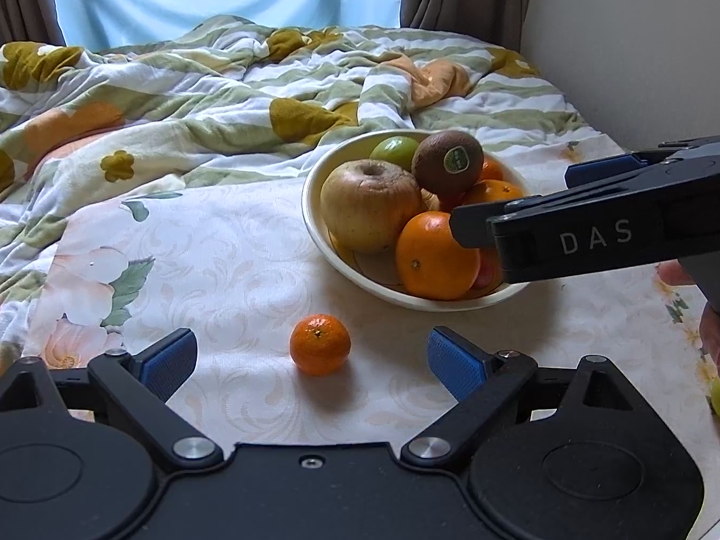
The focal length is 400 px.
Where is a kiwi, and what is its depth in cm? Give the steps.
Position in the image: (450, 159)
Opposite edges: (447, 130), (447, 195)
Span in the image = 195 − 130 = 65 px
True span ≈ 4.6 cm
Distance from the camera = focal length × true span ÷ span in the image = 400 × 4.6 ÷ 65 = 28.3 cm
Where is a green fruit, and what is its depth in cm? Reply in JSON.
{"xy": [396, 149], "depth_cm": 30.2}
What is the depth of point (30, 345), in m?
0.242
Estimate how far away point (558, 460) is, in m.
0.051
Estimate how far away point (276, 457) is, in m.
0.061
